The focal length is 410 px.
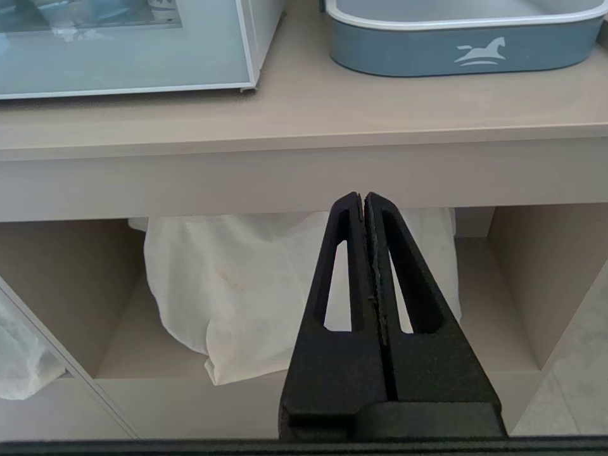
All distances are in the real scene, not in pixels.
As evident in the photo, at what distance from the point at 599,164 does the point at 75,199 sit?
57.2 centimetres

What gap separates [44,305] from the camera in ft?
2.195

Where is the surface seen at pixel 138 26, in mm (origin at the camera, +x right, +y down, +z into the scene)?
(-166, -203, 421)

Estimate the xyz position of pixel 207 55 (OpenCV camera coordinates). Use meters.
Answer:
(-0.100, -0.181, 0.435)

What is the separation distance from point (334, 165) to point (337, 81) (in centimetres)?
12.6

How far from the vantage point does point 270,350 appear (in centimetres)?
73.7

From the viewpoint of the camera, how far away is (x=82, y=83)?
46.3 centimetres

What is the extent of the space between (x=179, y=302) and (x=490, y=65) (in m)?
0.601

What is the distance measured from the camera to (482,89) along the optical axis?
44.1cm

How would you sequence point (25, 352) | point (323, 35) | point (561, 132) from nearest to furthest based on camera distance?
point (561, 132)
point (323, 35)
point (25, 352)

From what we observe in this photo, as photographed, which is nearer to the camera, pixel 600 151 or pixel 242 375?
pixel 600 151

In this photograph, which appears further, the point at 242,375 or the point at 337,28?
the point at 242,375

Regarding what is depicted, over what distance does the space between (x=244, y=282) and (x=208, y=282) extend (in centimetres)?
6.3

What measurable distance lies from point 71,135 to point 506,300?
2.605 feet

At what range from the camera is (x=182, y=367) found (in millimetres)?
782

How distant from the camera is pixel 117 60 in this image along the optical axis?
44.4 centimetres

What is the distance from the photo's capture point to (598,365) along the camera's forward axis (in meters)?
1.122

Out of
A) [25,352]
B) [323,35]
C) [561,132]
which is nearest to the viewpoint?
[561,132]

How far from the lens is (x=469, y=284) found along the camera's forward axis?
853 mm

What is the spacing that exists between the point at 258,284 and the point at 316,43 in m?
0.382

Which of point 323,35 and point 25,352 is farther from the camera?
point 25,352

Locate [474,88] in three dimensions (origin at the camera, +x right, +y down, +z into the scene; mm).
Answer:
(191, -156, 445)

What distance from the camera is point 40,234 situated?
26.20 inches
